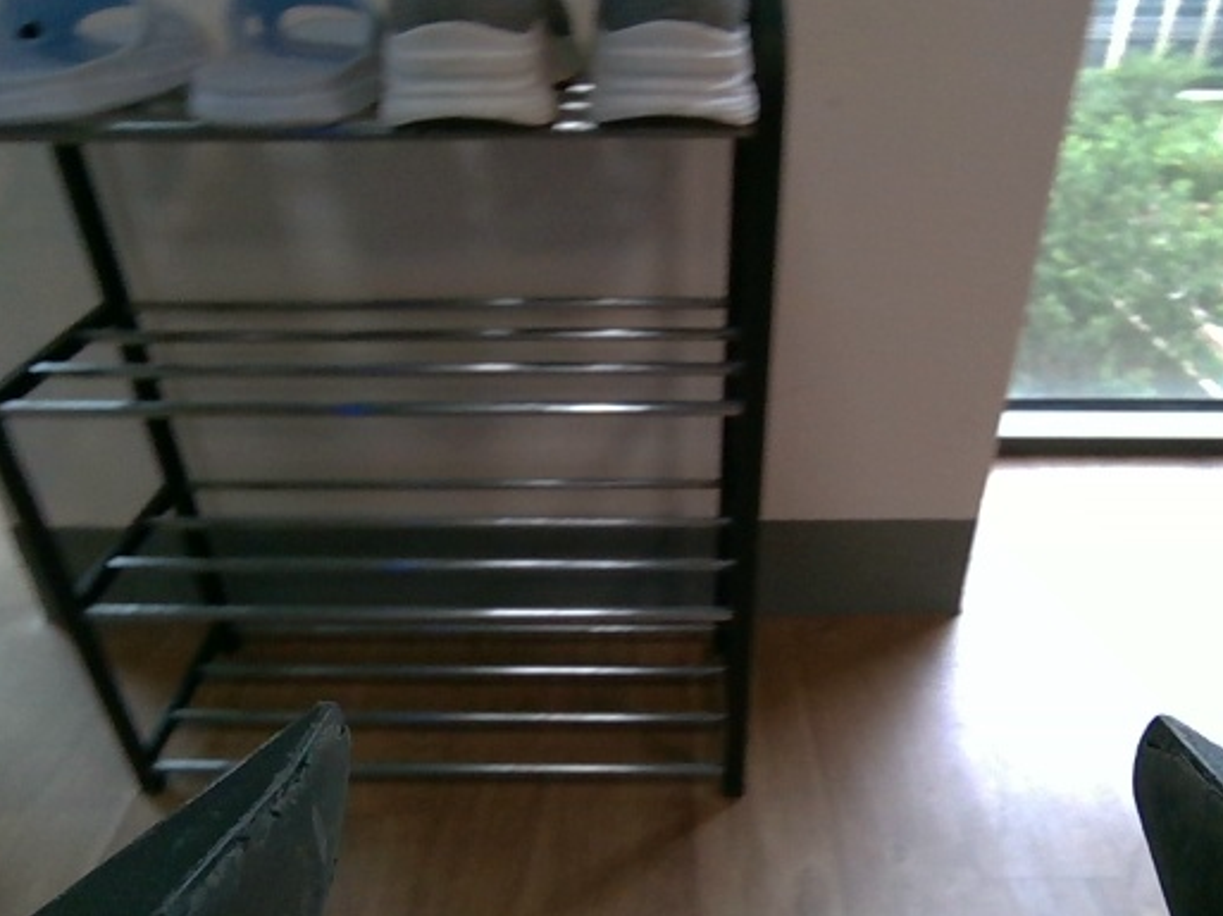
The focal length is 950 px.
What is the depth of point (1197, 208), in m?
1.095
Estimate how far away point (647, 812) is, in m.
0.732
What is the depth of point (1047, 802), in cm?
73.0
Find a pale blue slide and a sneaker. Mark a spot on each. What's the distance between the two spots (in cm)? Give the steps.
Pale blue slide: pixel (79, 44), depth ~ 49.3 cm
Sneaker: pixel (482, 44), depth ~ 43.7 cm
Offset across the image ~ 22.4 cm
Depth offset = 49.3 - 43.7 = 5.6 cm
Distance = sqrt(offset across the image**2 + depth offset**2) = sqrt(22.4**2 + 5.6**2) = 23.1 cm
